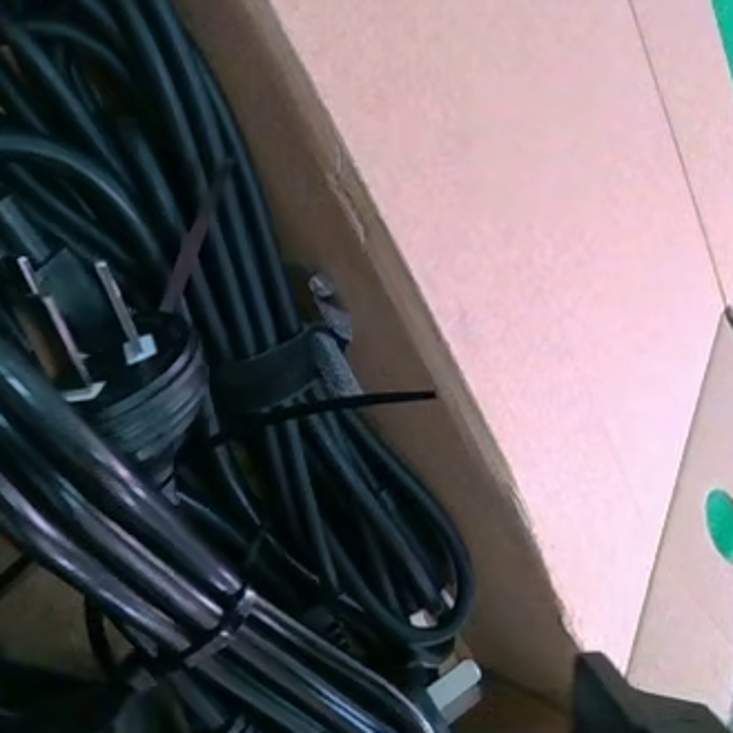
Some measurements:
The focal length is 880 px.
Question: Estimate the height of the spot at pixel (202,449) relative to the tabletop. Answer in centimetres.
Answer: 2.0

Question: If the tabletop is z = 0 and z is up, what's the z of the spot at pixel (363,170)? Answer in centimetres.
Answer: 5.2

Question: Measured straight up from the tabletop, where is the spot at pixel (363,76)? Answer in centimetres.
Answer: 4.8

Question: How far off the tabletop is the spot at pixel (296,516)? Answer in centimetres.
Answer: 2.9

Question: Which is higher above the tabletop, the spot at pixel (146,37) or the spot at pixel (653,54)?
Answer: spot at pixel (146,37)

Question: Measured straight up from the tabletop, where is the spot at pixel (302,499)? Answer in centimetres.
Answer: 3.2

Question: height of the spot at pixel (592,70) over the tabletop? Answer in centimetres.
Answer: 1.6

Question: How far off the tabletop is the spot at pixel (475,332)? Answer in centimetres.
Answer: 5.0

